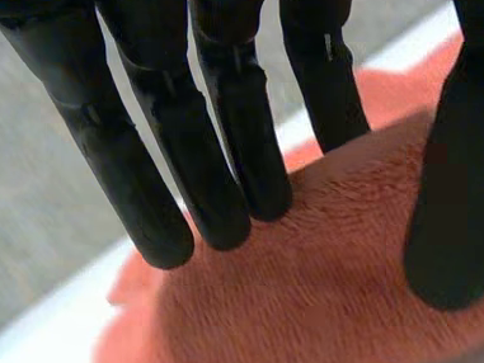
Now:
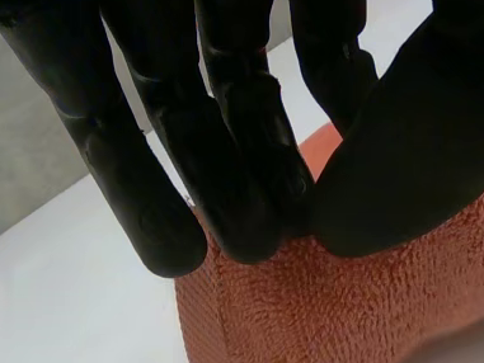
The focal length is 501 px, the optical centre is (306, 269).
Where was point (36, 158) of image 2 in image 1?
[52, 232]
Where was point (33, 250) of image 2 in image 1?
[32, 339]
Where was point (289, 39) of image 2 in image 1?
hidden
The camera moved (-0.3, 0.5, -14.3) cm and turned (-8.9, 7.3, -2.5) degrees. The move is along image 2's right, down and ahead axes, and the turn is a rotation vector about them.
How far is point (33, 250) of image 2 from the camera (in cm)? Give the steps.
In image 1: (32, 339)
Lens distortion: small
Corrected for the turn = (32, 339) rotated by (8.9, -7.3, 2.5) degrees = (-56, 249)
Shift in x = -56 - 33 = -89 px
Pixels from centre = -56 - 306 = -362 px
Depth = (focal length × move right - pixels from centre × move ahead) / shift = (501 × (-0.3) - (-362) × (-14.3)) / (-89) = (-150.3 - 5176.6) / (-89) = -5326.9 / (-89) = 59.9 cm
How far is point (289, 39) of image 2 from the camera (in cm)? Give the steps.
In image 1: hidden, so can't triangulate
Depth by eye ≈ 76.1 cm
